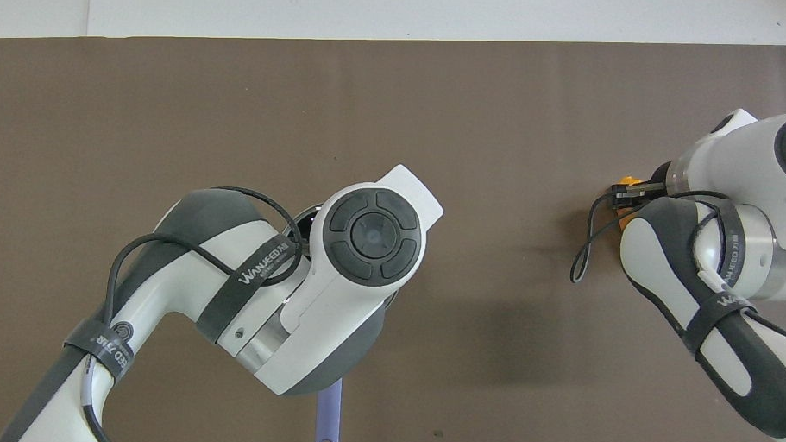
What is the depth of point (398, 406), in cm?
85.4
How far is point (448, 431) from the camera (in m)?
0.852
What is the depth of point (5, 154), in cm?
89.5
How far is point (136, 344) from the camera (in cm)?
41.0
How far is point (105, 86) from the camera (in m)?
0.921
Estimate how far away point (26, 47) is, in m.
0.928
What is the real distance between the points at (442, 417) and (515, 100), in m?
0.499
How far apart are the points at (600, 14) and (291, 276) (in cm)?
79.7
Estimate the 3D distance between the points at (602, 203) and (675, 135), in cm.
17.3
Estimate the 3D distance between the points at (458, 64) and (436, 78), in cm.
4.2
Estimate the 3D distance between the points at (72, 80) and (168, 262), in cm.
64.3
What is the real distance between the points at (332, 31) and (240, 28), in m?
0.146
